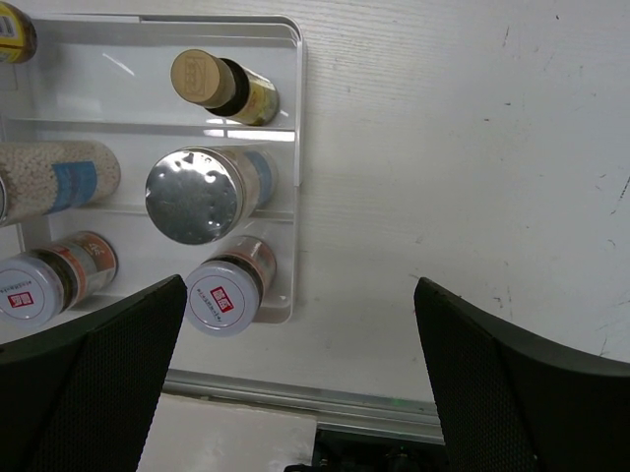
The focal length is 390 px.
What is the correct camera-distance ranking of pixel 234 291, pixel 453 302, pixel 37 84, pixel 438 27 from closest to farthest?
pixel 453 302 → pixel 234 291 → pixel 438 27 → pixel 37 84

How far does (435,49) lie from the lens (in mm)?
334

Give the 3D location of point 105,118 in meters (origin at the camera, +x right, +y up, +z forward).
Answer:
(-0.200, 0.118, 0.365)

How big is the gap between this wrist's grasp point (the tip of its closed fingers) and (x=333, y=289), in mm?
249

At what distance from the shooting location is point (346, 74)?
0.344m

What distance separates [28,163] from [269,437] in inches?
14.19

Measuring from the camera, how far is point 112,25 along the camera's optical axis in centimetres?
31.5

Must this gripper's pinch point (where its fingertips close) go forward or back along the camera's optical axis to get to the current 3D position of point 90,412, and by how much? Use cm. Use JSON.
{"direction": "back", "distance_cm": 6.2}

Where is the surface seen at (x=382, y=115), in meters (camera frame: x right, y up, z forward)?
(0.061, 0.115, 0.351)

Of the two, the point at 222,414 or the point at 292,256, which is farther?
the point at 222,414

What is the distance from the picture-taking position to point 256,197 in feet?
0.905

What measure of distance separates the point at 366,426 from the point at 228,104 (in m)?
0.374

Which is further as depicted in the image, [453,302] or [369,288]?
[369,288]

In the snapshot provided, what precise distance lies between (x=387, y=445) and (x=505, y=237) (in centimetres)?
26.3

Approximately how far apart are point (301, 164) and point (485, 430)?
299mm

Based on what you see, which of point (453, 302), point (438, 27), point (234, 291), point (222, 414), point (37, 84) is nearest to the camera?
point (453, 302)

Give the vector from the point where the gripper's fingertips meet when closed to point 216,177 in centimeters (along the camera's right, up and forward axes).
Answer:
(-5.1, 5.4, 7.2)

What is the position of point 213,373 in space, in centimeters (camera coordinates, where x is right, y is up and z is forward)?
(-11.5, -14.7, 43.1)

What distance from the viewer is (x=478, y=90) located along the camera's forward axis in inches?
13.35

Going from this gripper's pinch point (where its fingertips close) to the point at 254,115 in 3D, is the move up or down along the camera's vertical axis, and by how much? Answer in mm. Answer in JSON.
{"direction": "up", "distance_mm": 112}

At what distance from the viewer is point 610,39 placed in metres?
0.321

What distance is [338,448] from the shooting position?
0.442 metres

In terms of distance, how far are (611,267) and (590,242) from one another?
35mm

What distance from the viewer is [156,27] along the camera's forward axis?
0.315 metres

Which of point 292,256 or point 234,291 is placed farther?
point 292,256

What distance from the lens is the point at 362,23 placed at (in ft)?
1.094

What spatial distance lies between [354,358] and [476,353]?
336 millimetres
